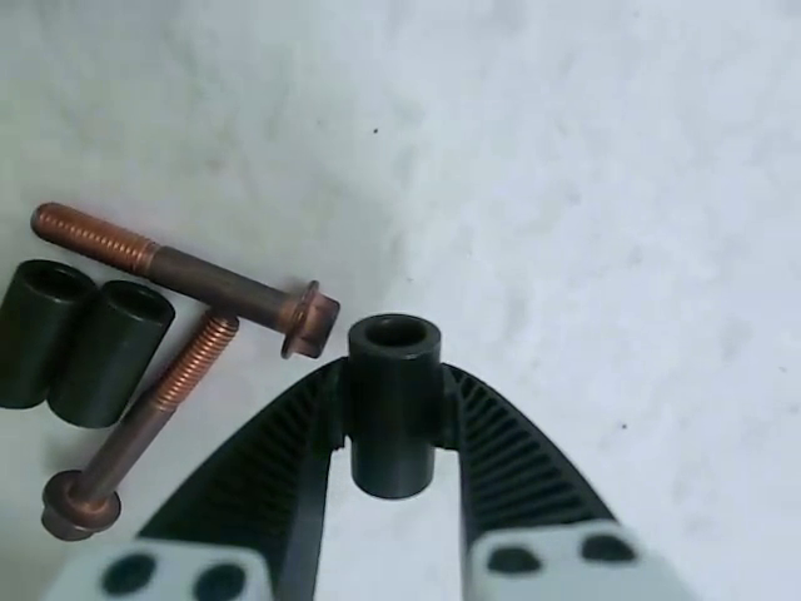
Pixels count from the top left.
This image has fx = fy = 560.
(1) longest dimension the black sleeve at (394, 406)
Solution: Based on the photo, the length of the black sleeve at (394, 406) is estimated at 40 millimetres.
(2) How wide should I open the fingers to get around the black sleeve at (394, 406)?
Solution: A grasp on the black sleeve at (394, 406) requires a jaw opening of about 21 millimetres.
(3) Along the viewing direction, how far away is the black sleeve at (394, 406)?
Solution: The black sleeve at (394, 406) is at a depth of 115 millimetres.
